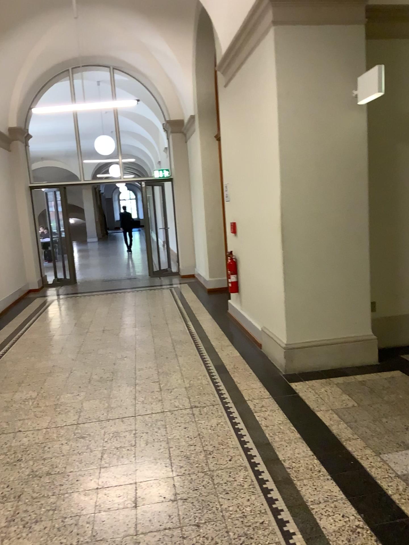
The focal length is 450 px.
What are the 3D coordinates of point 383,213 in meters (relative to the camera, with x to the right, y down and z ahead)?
(1.62, -0.53, 4.12)

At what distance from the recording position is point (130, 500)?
2264 mm

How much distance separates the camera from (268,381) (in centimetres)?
365

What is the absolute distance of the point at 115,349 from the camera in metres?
4.77

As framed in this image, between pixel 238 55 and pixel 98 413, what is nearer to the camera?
pixel 98 413

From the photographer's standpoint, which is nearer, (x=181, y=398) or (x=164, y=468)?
(x=164, y=468)

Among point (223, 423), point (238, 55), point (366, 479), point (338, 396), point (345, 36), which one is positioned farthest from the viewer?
point (238, 55)

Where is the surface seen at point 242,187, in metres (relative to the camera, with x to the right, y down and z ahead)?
(0.40, -0.89, 4.83)

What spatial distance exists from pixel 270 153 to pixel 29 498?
290 centimetres

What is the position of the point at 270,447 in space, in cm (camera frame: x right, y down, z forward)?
(38, 103, 265)

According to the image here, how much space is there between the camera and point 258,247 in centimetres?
443

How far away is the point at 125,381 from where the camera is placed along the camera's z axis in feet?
12.7

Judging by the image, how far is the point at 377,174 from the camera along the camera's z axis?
4.12 m

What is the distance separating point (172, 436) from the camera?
9.39ft

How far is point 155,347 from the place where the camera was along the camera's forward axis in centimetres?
475

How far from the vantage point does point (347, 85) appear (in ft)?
11.9

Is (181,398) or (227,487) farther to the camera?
(181,398)

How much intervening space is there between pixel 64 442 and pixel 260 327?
87.2 inches

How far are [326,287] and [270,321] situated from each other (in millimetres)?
625

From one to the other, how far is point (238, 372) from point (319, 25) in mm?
2883

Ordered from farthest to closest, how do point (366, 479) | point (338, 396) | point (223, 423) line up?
point (338, 396) > point (223, 423) > point (366, 479)

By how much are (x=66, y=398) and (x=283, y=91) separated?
2.97 m

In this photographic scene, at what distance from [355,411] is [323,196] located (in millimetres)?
1705
